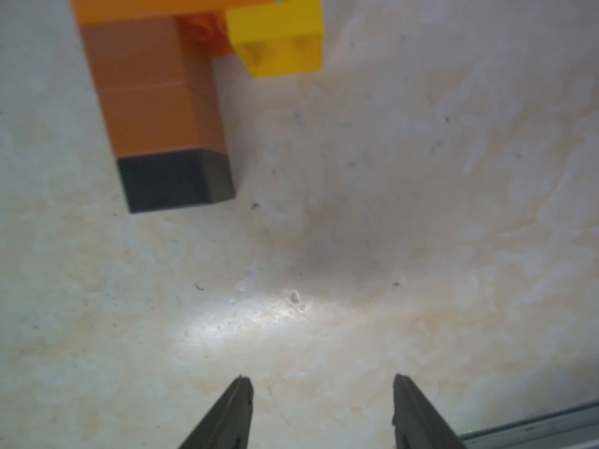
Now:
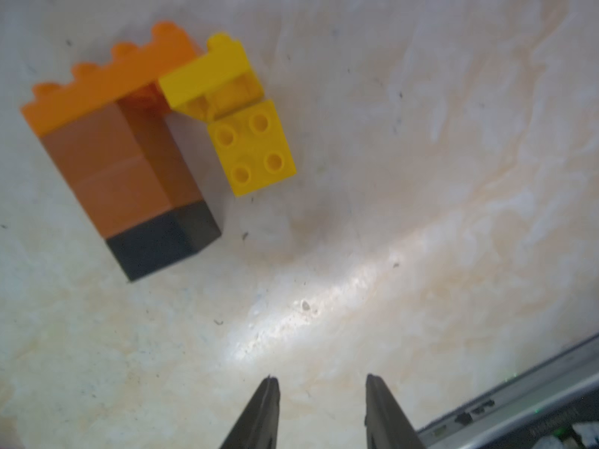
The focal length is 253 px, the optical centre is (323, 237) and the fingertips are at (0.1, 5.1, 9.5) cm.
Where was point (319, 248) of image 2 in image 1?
[325, 243]
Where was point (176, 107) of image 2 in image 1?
[236, 44]
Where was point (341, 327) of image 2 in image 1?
[324, 330]
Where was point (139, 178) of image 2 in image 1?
[174, 106]
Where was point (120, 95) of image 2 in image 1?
[182, 13]
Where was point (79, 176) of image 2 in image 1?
[109, 83]
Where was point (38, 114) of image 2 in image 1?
[88, 3]
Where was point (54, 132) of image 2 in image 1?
[98, 27]
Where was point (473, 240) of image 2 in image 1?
[475, 283]
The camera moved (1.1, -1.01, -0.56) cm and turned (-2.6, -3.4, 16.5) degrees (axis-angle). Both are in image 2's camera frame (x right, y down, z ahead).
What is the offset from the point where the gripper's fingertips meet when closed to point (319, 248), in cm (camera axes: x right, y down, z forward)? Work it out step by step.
In image 1: (325, 243)
Lens distortion: small
Corrected for the turn = (325, 243) rotated by (2.6, 3.4, -16.5) degrees = (340, 229)
Disparity in x = 340 - 319 = 21 px
Pixels from centre = 340 - 323 = 17 px
Depth = (focal length × move right - pixels from centre × move ahead) / disparity = (253 × 1.1 - 17 × (-0.56)) / 21 = (278.3 - (-9.52)) / 21 = 287.82 / 21 = 13.7 cm
Right of the camera = (x - centre x) × depth / focal length = (319 - 323) × 13.7 / 253 = -0.2 cm
Down from the camera = (y - centre y) × depth / focal length = (248 - 237) × 13.7 / 253 = 0.6 cm
From the fingertips = (right, down, depth) - fingertips = (-0.2, 0.6, 13.7) - (0.1, 5.1, 9.5) = (-0.3, -4.5, 4.2) cm
Would closing now pinch that exact spot? no
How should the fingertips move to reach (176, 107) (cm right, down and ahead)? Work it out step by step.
In image 1: (236, 44)
Lens distortion: small, but non-square pixels can throw off triangulation
Depth by eye ≈ 8.8 cm
Right of the camera ≈ -5.1 cm
Down from the camera ≈ -4.3 cm
From the fingertips = (right, down, depth) - fingertips = (-5.1, -4.3, 8.8) - (0.1, 5.1, 9.5) = (-5.2, -9.4, -0.7) cm
Would closing now pinch that exact spot? no
